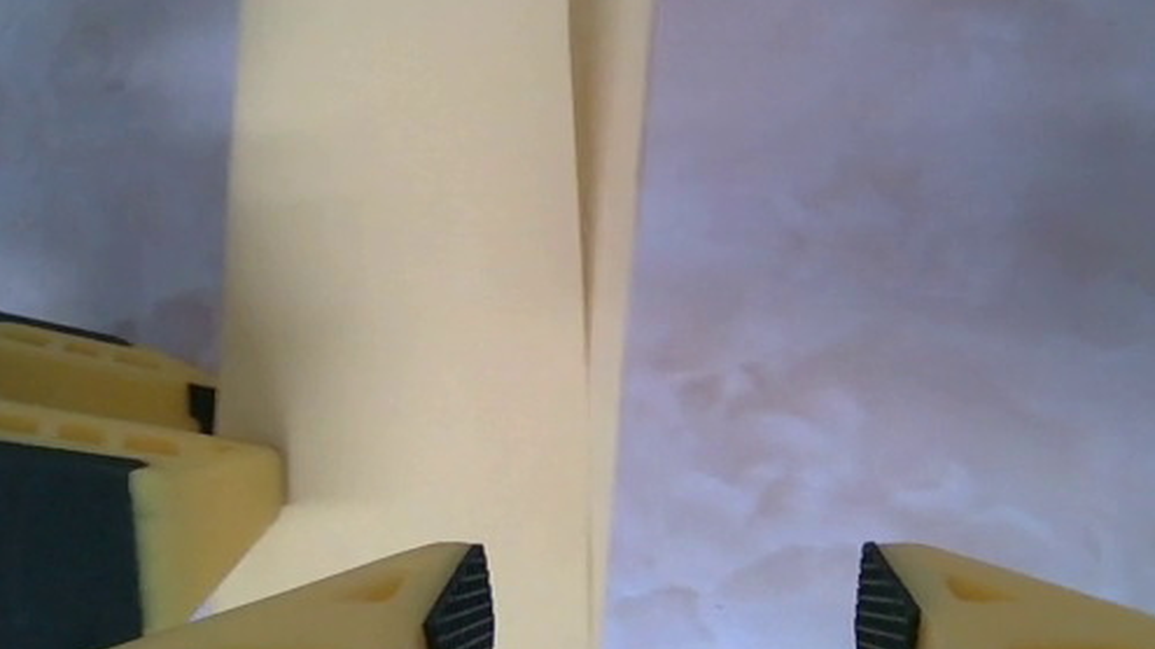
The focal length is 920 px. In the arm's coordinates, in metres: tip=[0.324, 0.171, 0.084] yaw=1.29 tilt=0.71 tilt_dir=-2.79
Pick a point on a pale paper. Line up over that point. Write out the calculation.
Pale paper: pixel (407, 323)
Going straight down, the gripper lands at: (865, 481)
Error right in the image ≈ -0.093 m
Error up in the image ≈ 0.028 m
Image right, in the arm's axes = (cos(yaw), sin(yaw)) = (cos(1.29), sin(1.29)) = (0.277, 0.961)
Image up, in the arm's axes = (-sin(yaw), cos(yaw)) = (-0.961, 0.277)
Move = error right · image right + error up · image up = -0.093 · (0.277, 0.961) + 0.028 · (-0.961, 0.277) = (-0.053, -0.082) m
Goal = tip + move = (0.324, 0.171) + (-0.053, -0.082) = (0.271, 0.089) m
Distance to move = √((-0.053)² + (-0.082)²) = 0.098 m
Already lined up (within 0.02 m)? 0.098 ≥ 0.02, so no
